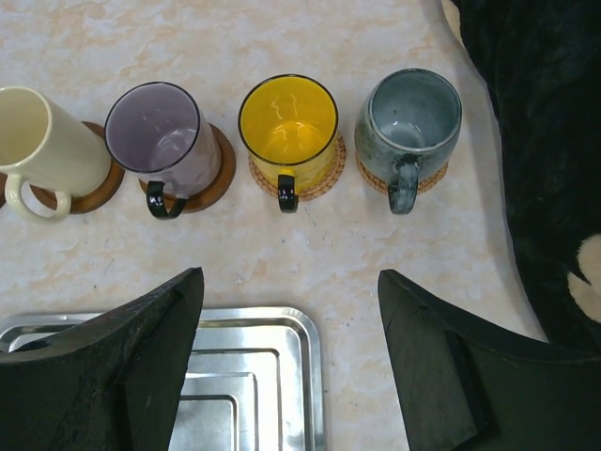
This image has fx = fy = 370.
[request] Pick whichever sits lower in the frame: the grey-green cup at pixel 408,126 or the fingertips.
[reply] The fingertips.
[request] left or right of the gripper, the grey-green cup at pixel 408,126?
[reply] right
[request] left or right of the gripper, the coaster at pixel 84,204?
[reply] left
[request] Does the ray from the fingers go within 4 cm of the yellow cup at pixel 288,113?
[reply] No.
